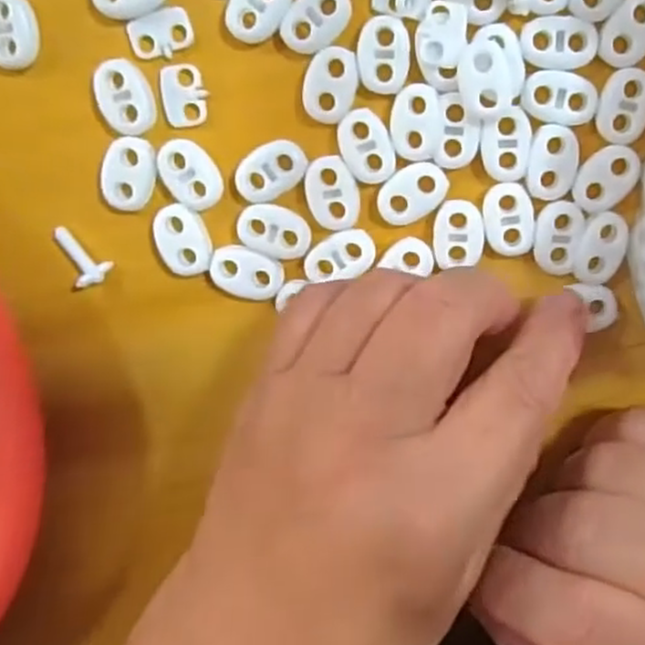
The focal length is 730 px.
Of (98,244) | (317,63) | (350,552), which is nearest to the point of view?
(350,552)

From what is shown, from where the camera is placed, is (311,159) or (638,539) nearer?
(638,539)

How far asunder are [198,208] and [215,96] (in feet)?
0.112

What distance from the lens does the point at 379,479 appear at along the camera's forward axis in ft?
0.555

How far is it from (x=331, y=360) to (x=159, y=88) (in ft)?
0.325

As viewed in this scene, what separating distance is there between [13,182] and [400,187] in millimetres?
117

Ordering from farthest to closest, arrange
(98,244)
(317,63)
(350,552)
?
(98,244) → (317,63) → (350,552)

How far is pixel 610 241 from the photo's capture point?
175 millimetres

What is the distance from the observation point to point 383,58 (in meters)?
0.201

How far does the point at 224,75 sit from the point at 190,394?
0.105 meters

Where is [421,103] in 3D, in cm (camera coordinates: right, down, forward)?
(2.9, -6.3, 20.1)

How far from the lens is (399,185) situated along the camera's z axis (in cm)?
21.2

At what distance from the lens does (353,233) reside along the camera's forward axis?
0.221 m

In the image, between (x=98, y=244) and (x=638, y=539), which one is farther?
(x=98, y=244)

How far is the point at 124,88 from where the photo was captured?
0.217 m

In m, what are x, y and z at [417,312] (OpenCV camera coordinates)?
(0.023, -0.003, 0.174)

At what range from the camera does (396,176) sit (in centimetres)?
21.2

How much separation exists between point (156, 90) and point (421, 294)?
0.104m

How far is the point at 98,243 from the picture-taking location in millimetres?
237

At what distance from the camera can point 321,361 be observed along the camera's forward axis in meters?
0.186

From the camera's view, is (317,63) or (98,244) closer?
(317,63)

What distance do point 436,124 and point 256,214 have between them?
0.060m

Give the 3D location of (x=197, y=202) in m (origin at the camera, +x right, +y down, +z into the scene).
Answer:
(-0.036, -0.037, 0.224)
